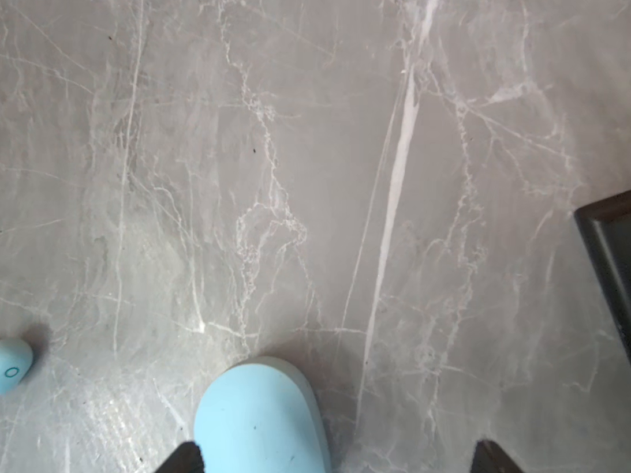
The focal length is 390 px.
How far back from the lens is the closed pale-blue pill-shaped plastic case at (264, 462)?
roughly 0.127 meters
0.3 meters: is the spot at pixel (240, 334) farther than that from the camera? Yes or no?
no
Can you tell how far the spot at pixel (64, 439) is from the camera?
roughly 0.160 meters
